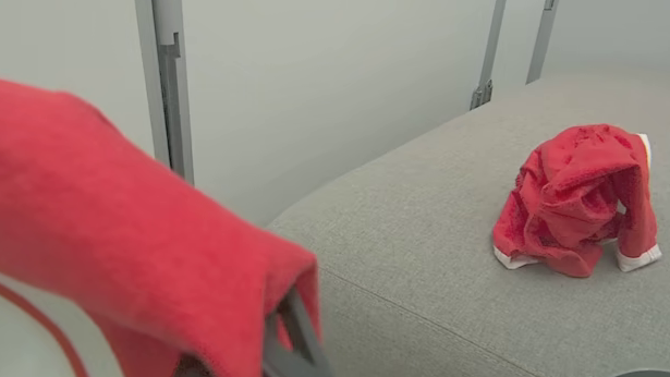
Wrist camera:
Find the distance between the light-grey seat and the camera. No need to be exact. Spell it out. four hundred thirty-nine millimetres
Wider than 300 millimetres? I mean the red cloth located at x=582, y=177. Yes or no? no
Taking depth into account, what's the distance between the red cloth located at x=582, y=177 and the light-grey seat located at x=475, y=345? No need to be exact. Spell it out. one hundred sixty-one millimetres
Please tell me the depth of the red cloth located at x=582, y=177 as seen from the camera. No need to be exact. Spell it out. four hundred twenty-six millimetres
